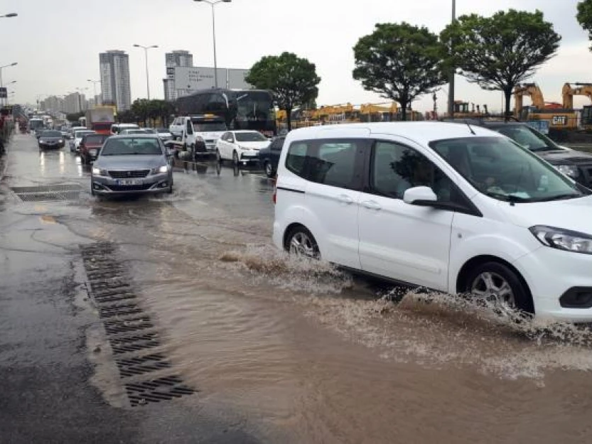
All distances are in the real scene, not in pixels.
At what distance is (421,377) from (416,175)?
2057 millimetres

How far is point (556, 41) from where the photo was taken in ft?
81.3

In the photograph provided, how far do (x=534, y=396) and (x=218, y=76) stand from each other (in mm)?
74809

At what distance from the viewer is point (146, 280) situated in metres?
7.38

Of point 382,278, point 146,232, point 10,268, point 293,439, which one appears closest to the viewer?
point 293,439

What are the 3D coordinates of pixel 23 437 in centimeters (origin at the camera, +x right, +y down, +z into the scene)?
(-158, 125, 378)

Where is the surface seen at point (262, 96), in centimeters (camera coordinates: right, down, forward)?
(-185, -701, 3581)

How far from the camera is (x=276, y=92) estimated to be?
49592mm

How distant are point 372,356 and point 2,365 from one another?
2.78 metres

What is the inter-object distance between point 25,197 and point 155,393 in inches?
506

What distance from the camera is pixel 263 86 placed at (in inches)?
1972

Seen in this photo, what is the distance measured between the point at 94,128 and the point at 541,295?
2226 inches

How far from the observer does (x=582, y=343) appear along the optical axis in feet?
15.7

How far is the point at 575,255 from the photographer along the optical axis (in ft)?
15.2

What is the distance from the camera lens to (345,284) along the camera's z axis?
22.2 feet

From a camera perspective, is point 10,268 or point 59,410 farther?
point 10,268

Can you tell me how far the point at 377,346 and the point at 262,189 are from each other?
1190 cm

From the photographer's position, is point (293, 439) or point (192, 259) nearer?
point (293, 439)

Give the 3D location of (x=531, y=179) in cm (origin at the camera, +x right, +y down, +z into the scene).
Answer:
(215, -39, 574)

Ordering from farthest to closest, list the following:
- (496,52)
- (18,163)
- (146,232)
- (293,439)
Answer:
(18,163) → (496,52) → (146,232) → (293,439)

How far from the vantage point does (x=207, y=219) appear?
11.8 metres

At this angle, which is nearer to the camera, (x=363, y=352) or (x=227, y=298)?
(x=363, y=352)

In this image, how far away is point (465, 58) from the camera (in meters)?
25.4
